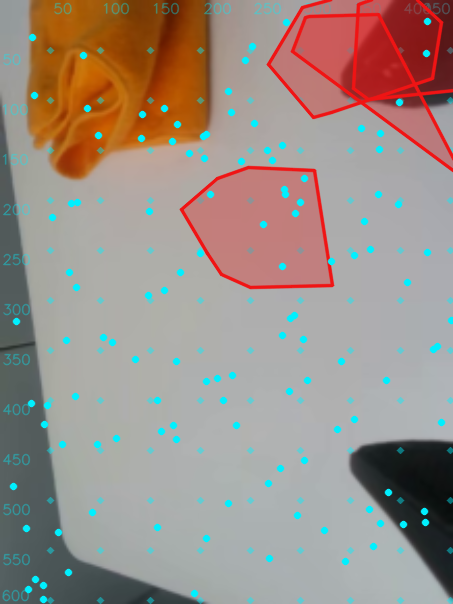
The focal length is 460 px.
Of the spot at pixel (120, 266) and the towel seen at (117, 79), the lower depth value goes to the towel seen at (117, 79).
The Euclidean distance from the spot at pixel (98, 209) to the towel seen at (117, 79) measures 186 millimetres.
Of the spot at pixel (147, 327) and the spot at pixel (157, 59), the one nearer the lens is the spot at pixel (157, 59).
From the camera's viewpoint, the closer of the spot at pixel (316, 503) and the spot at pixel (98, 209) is the spot at pixel (316, 503).
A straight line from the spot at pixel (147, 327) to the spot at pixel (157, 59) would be 248 millimetres long.
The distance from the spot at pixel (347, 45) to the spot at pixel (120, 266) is 295 millimetres.
